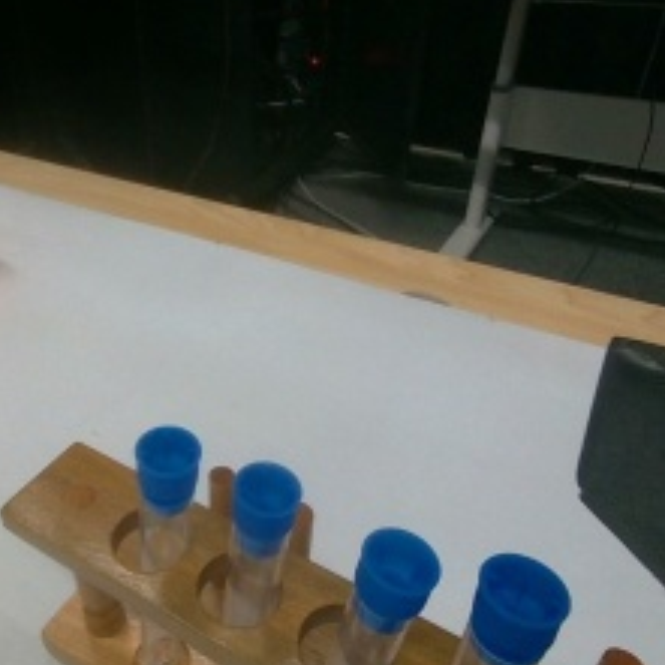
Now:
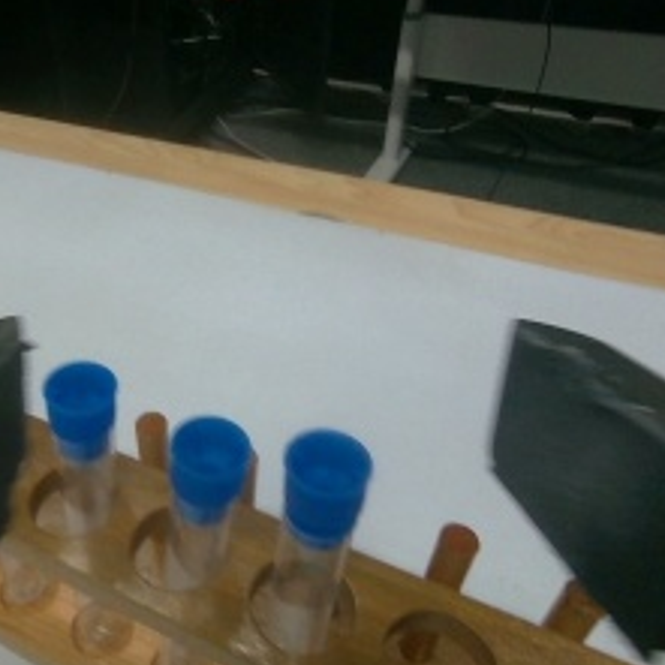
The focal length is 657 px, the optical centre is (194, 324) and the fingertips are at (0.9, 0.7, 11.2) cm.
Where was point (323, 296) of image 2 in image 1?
[433, 382]
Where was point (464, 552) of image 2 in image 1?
out of view
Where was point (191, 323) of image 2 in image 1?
[291, 400]
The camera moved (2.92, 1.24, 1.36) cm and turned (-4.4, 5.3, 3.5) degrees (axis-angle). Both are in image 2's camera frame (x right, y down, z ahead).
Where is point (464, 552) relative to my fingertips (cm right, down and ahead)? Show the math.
In image 1: out of view, so can't triangulate
Estimated depth ≈ 15.8 cm
Right of the camera = (x - centre x) * depth / focal length = (464 - 194) * 15.8 / 657 = 6.5 cm
Down from the camera = (y - centre y) * depth / focal length = (552 - 324) * 15.8 / 657 = 5.5 cm
From the fingertips = (right, down, depth) - fingertips = (6.5, 5.5, 15.8) - (0.9, 0.7, 11.2) = (5.6, 4.8, 4.6) cm
Would closing now pinch that exact spot? no
